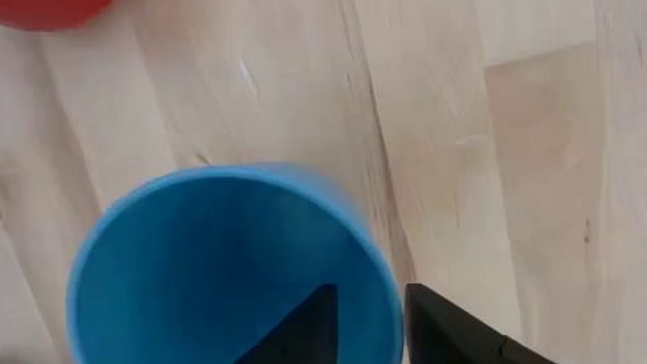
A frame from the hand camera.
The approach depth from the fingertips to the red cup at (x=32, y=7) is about 6.1 centimeters.
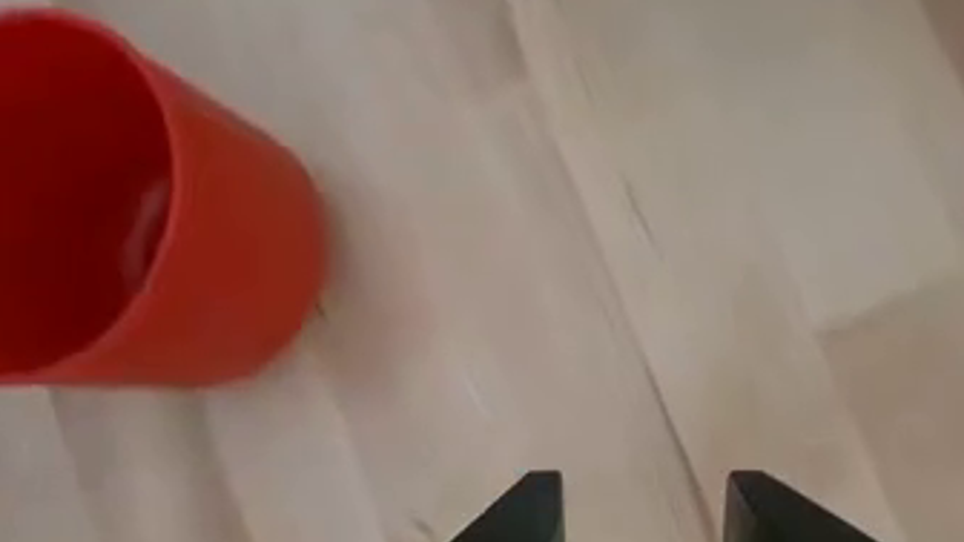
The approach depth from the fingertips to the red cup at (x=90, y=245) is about 17.6 centimeters.
